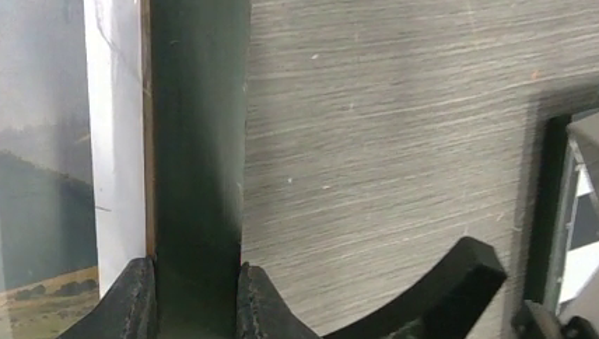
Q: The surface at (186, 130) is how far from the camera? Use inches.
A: approximately 4.9 in
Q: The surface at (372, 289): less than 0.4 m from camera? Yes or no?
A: yes
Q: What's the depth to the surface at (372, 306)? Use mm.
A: approximately 343 mm
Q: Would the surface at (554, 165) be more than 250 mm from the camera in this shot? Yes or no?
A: yes
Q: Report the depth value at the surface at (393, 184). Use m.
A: approximately 0.323 m
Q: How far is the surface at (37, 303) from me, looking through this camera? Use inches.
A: approximately 9.3 in
